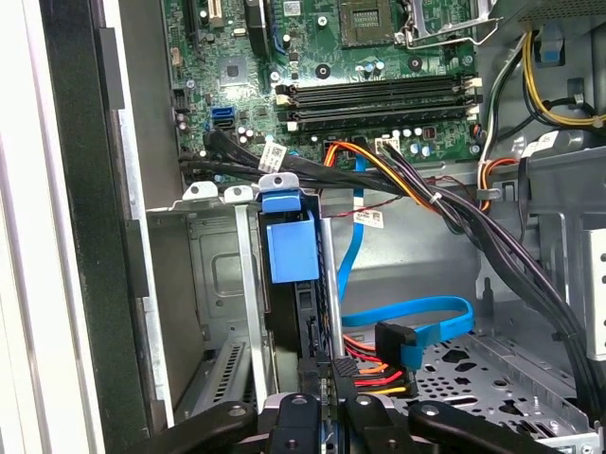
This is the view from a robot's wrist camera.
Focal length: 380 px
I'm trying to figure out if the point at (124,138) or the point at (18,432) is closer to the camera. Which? The point at (124,138).
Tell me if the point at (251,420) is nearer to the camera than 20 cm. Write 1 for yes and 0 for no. 1
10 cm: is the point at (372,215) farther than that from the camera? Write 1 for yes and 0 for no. 1
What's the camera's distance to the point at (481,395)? Roughly 22.6 cm.
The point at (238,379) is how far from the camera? Roughly 24.5 cm.
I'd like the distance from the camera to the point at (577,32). Roughly 31.0 cm.
